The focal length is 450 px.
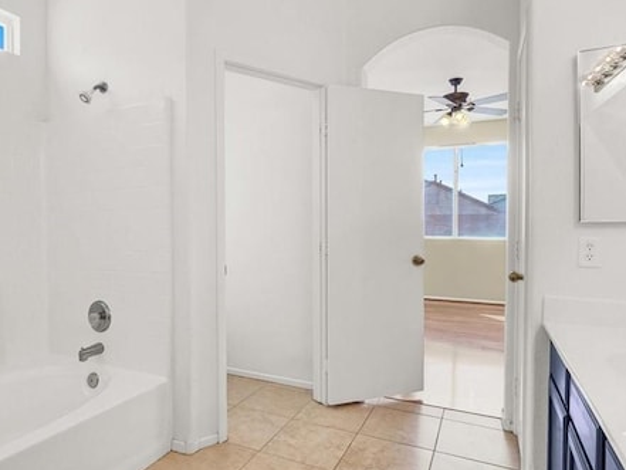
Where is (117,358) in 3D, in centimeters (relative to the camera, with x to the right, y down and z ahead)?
(-115, 72, 254)

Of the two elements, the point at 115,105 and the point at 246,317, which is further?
the point at 246,317

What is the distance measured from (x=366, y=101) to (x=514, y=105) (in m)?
0.88

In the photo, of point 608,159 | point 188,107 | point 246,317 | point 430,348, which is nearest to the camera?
point 608,159

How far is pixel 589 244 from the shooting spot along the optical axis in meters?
1.91

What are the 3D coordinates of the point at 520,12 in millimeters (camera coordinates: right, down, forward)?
(1178, -1283, 2659)

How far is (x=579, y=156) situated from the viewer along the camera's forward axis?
6.26ft

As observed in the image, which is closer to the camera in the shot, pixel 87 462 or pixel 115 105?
pixel 87 462

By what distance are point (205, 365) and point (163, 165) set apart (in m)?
1.14

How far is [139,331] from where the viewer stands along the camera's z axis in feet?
8.13

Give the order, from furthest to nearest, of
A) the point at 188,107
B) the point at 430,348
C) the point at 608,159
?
the point at 430,348
the point at 188,107
the point at 608,159

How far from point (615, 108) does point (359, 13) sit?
190 cm

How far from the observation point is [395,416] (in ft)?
9.73

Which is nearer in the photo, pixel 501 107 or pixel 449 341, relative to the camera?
pixel 449 341

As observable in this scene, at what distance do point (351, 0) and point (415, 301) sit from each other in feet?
7.12

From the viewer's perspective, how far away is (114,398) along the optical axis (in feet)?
7.01

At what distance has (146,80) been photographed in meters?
2.44

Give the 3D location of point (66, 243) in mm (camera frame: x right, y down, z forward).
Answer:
(-1566, 54, 2707)

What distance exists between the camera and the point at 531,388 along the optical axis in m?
2.05

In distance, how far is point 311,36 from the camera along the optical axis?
298cm

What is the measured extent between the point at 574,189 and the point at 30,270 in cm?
299

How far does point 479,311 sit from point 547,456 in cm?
431

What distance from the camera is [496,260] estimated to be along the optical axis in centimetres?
666
